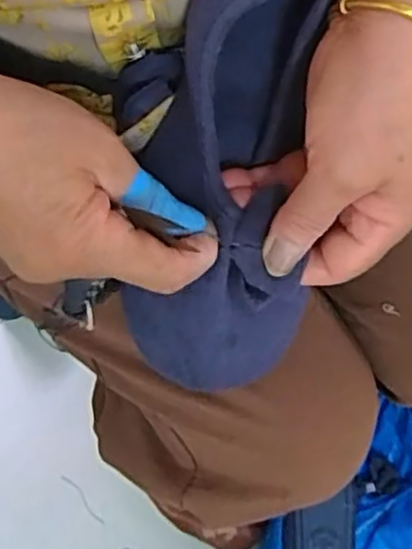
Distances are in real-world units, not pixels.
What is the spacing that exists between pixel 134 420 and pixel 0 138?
22.8 centimetres

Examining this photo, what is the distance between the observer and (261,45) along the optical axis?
31.6 centimetres

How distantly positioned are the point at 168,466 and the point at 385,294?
0.160 meters

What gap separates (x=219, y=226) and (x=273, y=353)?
0.223 ft

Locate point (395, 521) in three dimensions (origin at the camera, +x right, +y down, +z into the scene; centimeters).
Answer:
(20.3, 25.4, 74.1)

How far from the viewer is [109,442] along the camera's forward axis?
1.450 ft

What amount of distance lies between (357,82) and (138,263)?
0.115m

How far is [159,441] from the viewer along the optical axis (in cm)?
40.7

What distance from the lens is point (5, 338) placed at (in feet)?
2.742

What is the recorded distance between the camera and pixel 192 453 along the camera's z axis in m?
0.382

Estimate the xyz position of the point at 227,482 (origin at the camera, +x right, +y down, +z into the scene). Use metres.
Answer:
(0.013, 0.107, 0.375)

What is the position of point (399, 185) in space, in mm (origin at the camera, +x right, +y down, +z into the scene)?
(80, -37, 264)

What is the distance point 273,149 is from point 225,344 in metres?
0.097

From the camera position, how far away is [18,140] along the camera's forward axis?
251 mm

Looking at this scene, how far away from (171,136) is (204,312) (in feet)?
0.301

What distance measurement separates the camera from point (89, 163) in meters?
0.262

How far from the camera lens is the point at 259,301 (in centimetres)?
30.8

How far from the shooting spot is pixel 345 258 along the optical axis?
295mm
